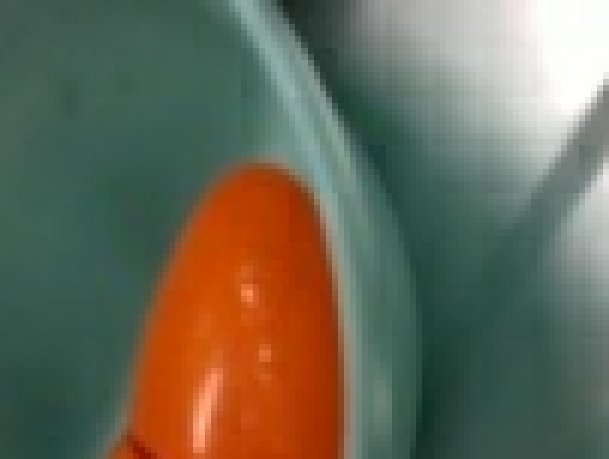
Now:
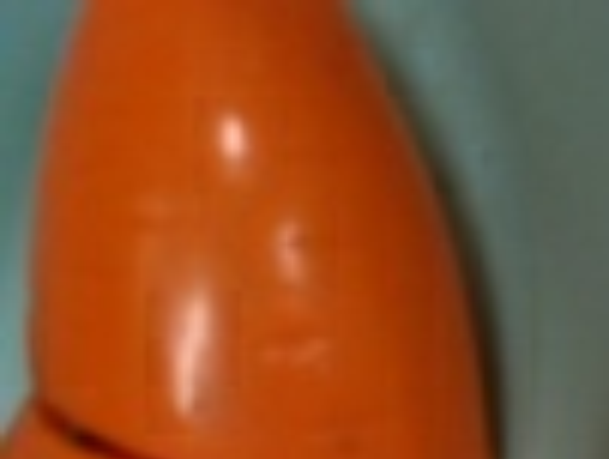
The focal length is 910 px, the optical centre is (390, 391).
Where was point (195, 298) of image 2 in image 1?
[199, 388]
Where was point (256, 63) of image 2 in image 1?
[251, 272]
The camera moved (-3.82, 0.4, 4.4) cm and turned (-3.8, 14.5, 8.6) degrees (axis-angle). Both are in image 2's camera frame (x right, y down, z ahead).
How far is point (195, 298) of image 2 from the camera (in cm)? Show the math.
Match in image 1: (199, 388)
Lens distortion: small
Without the rotation = (199, 388) rotated by (3.8, -14.5, -8.6) degrees = (-63, 374)
Shift in x = -63 - 195 = -258 px
Pixels from centre = -63 - 390 = -453 px
Depth = (focal length · move right - pixels from centre · move ahead) / shift = (910 · (-3.82) - (-453) · 4.4) / (-258) = (-3476.2 - (-1993.2)) / (-258) = -1483 / (-258) = 5.7 cm
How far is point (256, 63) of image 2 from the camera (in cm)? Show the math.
Match in image 1: (251, 272)
Lens distortion: small
Without the rotation = (251, 272) rotated by (3.8, -14.5, -8.6) degrees = (-25, 241)
Shift in x = -25 - 256 = -281 px
Pixels from centre = -25 - 390 = -415 px
Depth = (focal length · move right - pixels from centre · move ahead) / shift = (910 · (-3.82) - (-415) · 4.4) / (-281) = (-3476.2 - (-1826)) / (-281) = -1650.2 / (-281) = 5.9 cm
